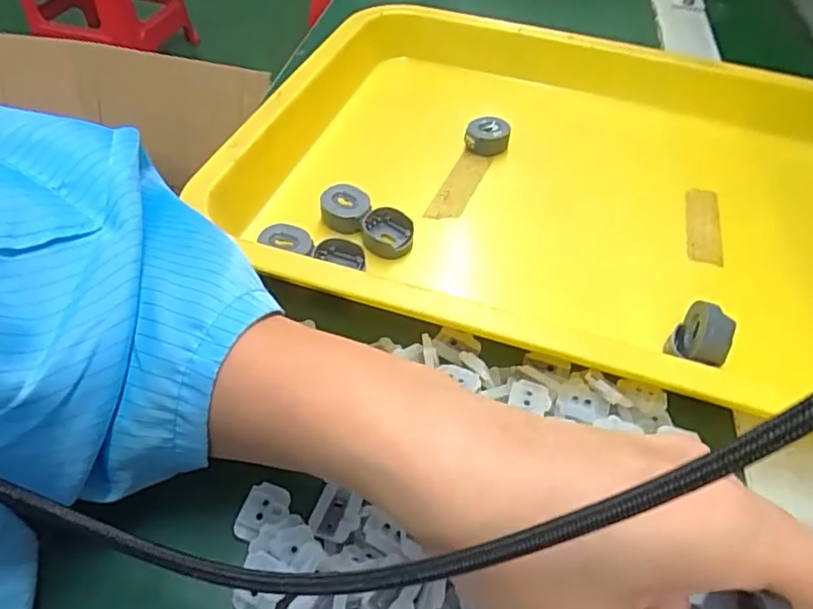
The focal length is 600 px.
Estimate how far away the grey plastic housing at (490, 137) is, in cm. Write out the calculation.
Opposite edges: (464, 136), (510, 136)
Real size ≈ 2.9 cm
Size in pixels = 510 - 464 = 46 px
Depth = focal length × real size / size in pixels = 600 × 2.9 / 46 = 37.8 cm
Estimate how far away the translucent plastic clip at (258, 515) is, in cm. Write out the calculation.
Opposite edges: (278, 485), (249, 542)
Real size ≈ 2.4 cm
Size in pixels = √((278 - 249)² + (542 - 485)²) = 64 px
Depth = focal length × real size / size in pixels = 600 × 2.4 / 64 = 22.5 cm
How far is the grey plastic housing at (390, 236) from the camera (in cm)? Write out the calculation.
Opposite edges: (361, 231), (414, 231)
Real size ≈ 2.9 cm
Size in pixels = 414 - 361 = 53 px
Depth = focal length × real size / size in pixels = 600 × 2.9 / 53 = 32.8 cm
